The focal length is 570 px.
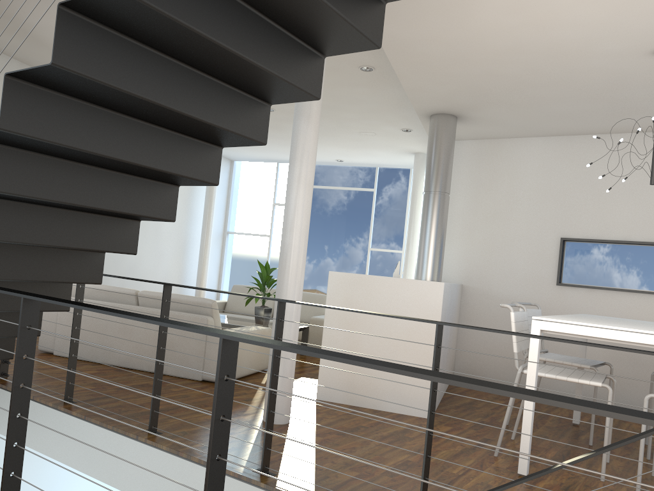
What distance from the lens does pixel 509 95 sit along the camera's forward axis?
3988mm

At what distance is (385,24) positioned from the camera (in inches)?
121

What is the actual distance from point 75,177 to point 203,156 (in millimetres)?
499

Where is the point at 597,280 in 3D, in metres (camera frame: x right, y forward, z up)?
(2.26, 4.73, -0.17)

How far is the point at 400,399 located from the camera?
3544 millimetres

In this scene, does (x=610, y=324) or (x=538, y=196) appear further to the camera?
(x=538, y=196)

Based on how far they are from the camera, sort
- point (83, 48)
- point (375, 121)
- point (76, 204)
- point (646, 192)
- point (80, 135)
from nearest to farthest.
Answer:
1. point (83, 48)
2. point (80, 135)
3. point (76, 204)
4. point (646, 192)
5. point (375, 121)

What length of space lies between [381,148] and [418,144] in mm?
544

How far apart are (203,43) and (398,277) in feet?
11.8

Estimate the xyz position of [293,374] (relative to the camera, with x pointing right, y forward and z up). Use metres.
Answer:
(-0.18, 3.08, -0.62)

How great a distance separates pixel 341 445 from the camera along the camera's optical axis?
277cm

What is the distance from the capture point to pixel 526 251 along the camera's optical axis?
16.3ft

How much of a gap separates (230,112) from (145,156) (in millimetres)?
357

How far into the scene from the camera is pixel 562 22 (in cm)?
284

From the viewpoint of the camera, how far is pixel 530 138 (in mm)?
5022

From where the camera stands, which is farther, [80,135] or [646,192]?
[646,192]

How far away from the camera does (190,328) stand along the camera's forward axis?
3.59 feet

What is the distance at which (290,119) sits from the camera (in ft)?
19.7

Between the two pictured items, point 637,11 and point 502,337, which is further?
point 502,337

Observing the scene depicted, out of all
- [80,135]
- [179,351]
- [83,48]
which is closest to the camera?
[83,48]

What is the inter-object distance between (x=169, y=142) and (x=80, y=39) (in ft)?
2.06

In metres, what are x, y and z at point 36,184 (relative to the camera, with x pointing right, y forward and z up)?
(-1.04, 2.03, 0.27)

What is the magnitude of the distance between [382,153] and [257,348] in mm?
3795
